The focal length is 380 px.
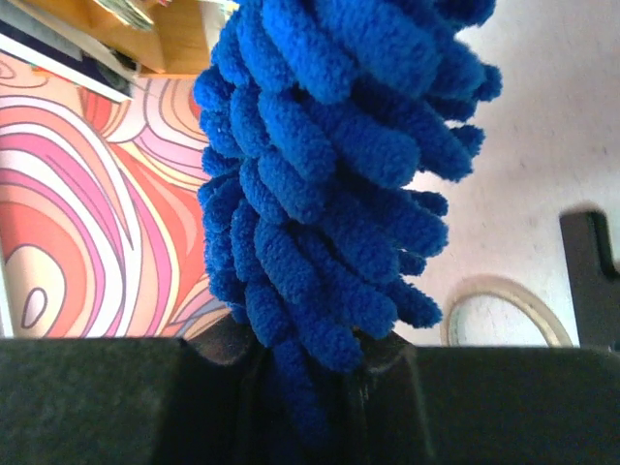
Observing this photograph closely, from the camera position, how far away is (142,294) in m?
0.679

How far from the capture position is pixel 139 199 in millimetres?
692

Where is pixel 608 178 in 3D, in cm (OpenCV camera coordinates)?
(15.3, -2.9, 19.3)

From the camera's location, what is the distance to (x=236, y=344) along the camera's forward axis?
0.078 m

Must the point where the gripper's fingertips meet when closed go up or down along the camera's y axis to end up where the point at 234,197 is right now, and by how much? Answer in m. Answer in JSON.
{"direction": "up", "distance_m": 0.027}

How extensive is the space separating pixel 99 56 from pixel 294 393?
57.3 centimetres

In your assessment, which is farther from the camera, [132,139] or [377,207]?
[132,139]

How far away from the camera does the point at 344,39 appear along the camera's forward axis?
2.65 inches

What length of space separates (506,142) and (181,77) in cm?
57.7

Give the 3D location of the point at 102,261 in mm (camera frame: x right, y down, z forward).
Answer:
(-354, 42, 653)

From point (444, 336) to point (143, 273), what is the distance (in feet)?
1.825

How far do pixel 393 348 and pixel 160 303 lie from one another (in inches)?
26.96

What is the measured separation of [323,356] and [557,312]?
0.207 metres

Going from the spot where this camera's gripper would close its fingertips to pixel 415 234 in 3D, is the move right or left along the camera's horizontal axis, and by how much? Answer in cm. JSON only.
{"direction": "right", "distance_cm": 2.4}

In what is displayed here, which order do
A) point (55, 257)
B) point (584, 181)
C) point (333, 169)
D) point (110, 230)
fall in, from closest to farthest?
point (333, 169) → point (584, 181) → point (55, 257) → point (110, 230)

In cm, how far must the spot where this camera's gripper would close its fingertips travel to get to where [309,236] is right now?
6.8

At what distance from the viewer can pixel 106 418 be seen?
0.030 m

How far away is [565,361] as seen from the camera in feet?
0.110

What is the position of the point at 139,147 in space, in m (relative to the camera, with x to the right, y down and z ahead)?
(-0.312, -0.163, 0.700)

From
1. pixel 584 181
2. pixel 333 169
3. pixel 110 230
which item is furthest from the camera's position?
pixel 110 230

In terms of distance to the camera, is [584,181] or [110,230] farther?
[110,230]

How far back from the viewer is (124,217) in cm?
67.6

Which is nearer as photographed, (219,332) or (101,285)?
(219,332)

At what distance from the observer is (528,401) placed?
0.103ft

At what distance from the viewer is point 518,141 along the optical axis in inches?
9.05

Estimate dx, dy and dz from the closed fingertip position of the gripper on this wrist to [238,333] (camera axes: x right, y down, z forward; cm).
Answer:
(-1.4, 0.5, -6.3)

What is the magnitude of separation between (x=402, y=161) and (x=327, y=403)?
0.180ft
